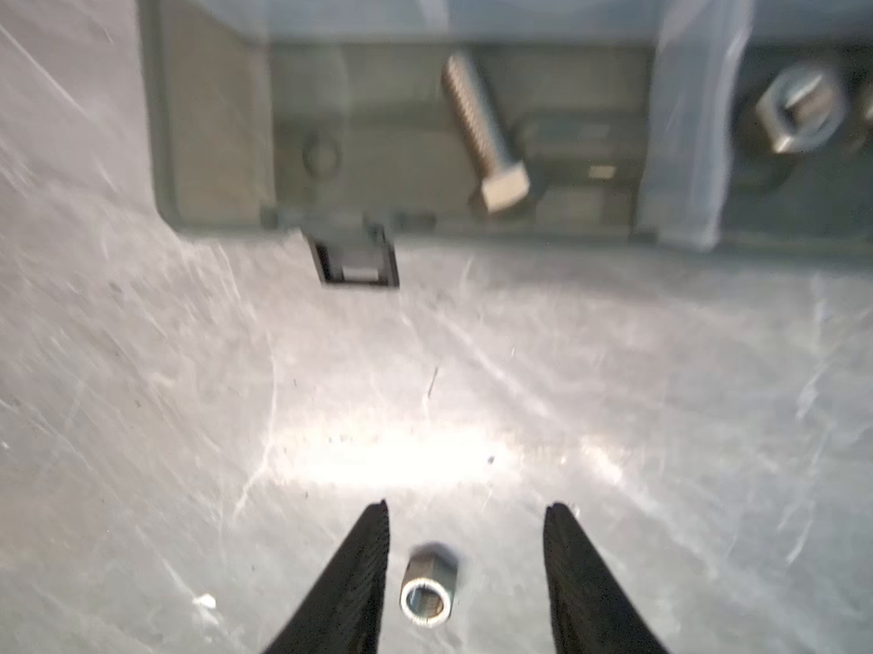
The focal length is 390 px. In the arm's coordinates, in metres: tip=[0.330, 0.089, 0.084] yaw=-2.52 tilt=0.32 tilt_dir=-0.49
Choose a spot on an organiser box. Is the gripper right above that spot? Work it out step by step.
Organiser box: pixel (211, 132)
Where the gripper would land: (486, 397)
Error right in the image ~ -0.087 m
Error up in the image ~ 0.093 m
Image right, in the arm's axes = (cos(yaw), sin(yaw)) = (cos(-2.52), sin(-2.52)) = (-0.813, -0.582)
Image up, in the arm's axes = (-sin(yaw), cos(yaw)) = (0.582, -0.813)
Move = error right * image right + error up * image up = -0.087 * (-0.813, -0.582) + 0.093 * (0.582, -0.813) = (0.125, -0.025) m
Goal = tip + move = (0.330, 0.089) + (0.125, -0.025) = (0.455, 0.064) m
Distance to move = sqrt(0.125**2 + (-0.025)**2) = 0.127 m
Lined up (within 0.02 m)? 0.127 >= 0.02, so no
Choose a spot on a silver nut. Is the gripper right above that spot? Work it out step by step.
Silver nut: pixel (430, 588)
Where the gripper would land: (486, 397)
Error right in the image ~ -0.025 m
Error up in the image ~ -0.086 m
Image right, in the arm's axes = (cos(yaw), sin(yaw)) = (cos(-2.52), sin(-2.52)) = (-0.813, -0.582)
Image up, in the arm's axes = (-sin(yaw), cos(yaw)) = (0.582, -0.813)
Move = error right * image right + error up * image up = -0.025 * (-0.813, -0.582) + (-0.086) * (0.582, -0.813) = (-0.030, 0.084) m
Goal = tip + move = (0.330, 0.089) + (-0.030, 0.084) = (0.300, 0.173) m
Distance to move = sqrt((-0.030)**2 + 0.084**2) = 0.089 m
Lined up (within 0.02 m)? 0.089 >= 0.02, so no
